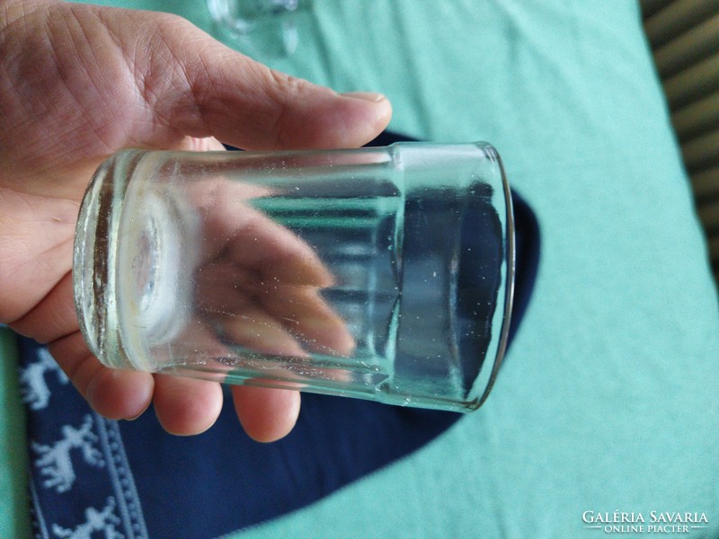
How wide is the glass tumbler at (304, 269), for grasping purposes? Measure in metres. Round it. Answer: roughly 0.05 metres
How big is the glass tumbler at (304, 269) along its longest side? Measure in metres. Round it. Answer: roughly 0.10 metres
